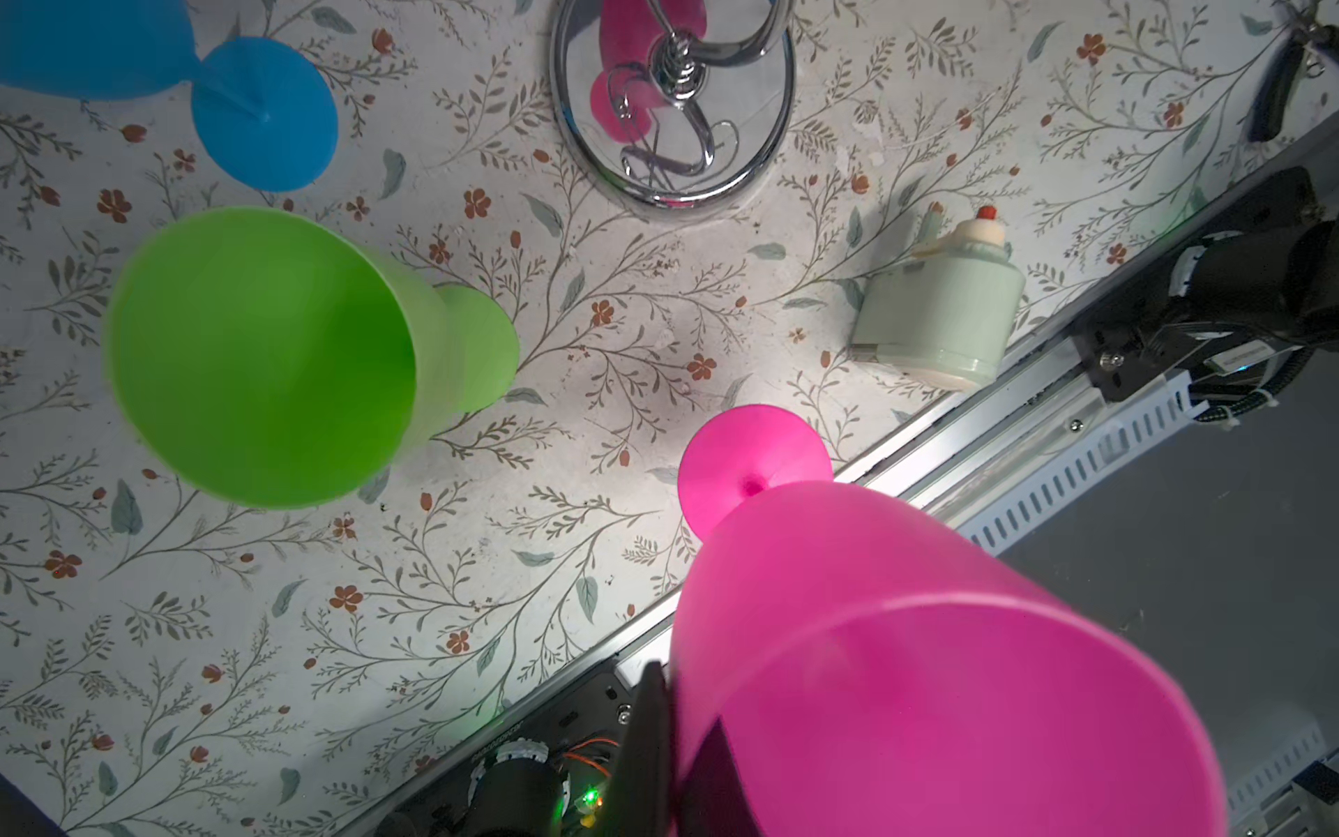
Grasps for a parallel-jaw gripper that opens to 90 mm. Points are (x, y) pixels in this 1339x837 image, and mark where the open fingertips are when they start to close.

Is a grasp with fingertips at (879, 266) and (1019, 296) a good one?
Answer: Yes

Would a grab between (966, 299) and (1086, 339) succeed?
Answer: No

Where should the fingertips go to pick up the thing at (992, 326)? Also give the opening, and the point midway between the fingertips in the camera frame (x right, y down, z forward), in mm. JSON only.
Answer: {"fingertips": [[920, 216], [1014, 254]], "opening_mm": 63, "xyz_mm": [169, -98, 267]}

